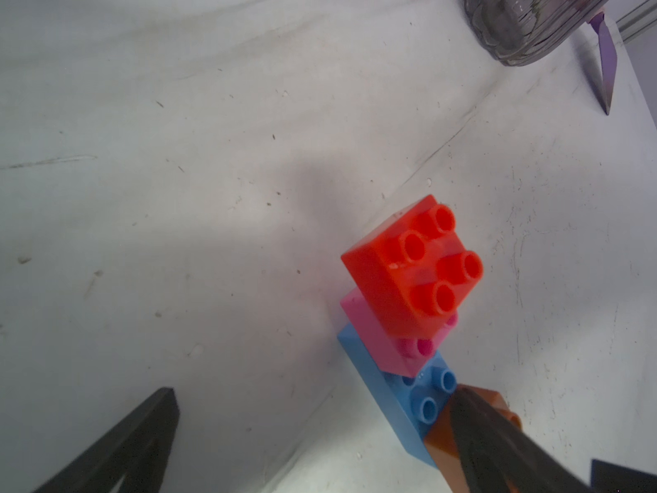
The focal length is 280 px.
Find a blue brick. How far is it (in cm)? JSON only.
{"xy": [411, 400], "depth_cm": 11.7}
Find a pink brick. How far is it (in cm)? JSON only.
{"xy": [400, 356], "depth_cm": 9.7}
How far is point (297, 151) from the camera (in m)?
0.142
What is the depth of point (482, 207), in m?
0.199
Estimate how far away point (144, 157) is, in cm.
11.1
